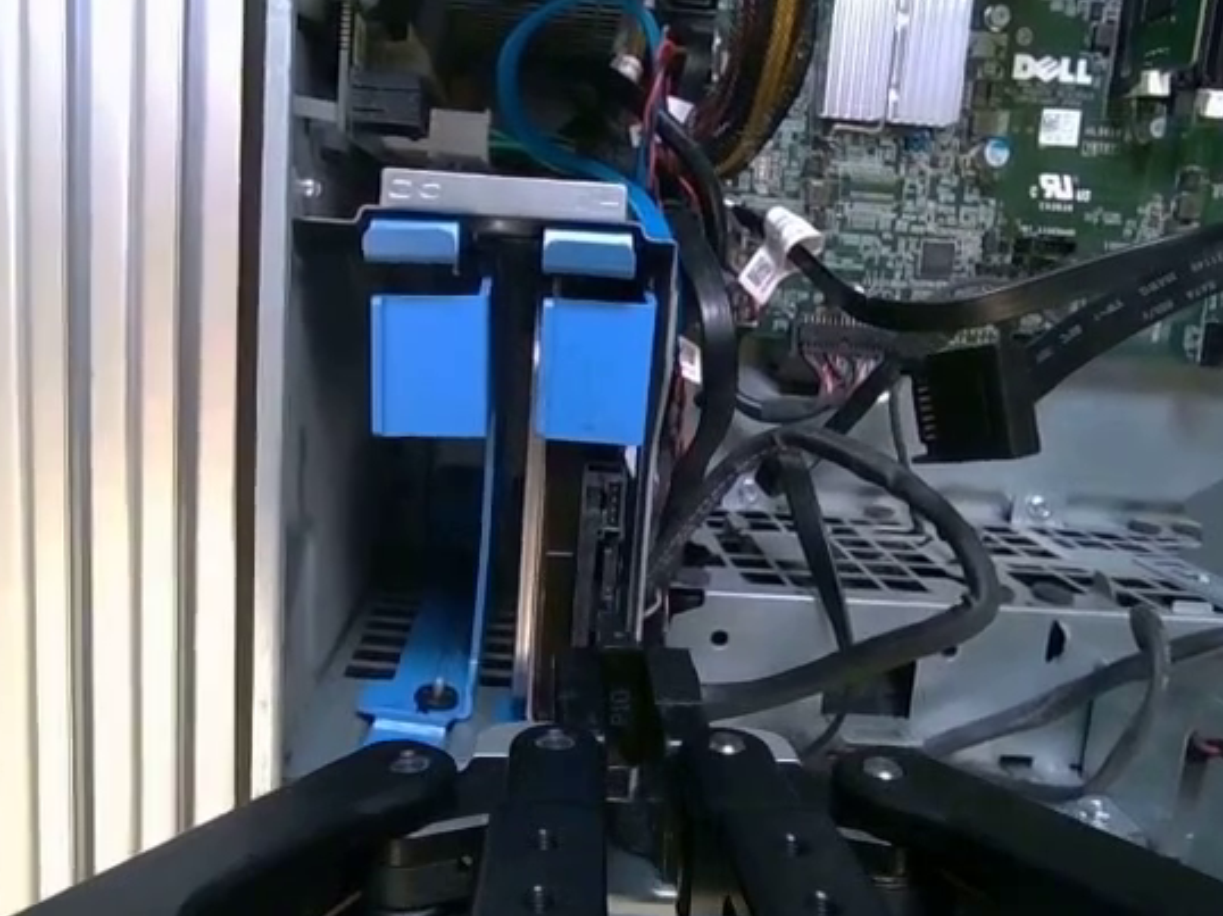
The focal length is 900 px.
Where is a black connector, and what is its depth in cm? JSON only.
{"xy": [971, 389], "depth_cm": 10.8}
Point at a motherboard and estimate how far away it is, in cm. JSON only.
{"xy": [1058, 167], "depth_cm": 29.2}
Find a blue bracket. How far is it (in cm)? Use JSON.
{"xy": [442, 655], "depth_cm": 22.9}
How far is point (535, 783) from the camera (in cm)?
10.2
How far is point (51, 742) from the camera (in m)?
0.335
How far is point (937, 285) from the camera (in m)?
0.297
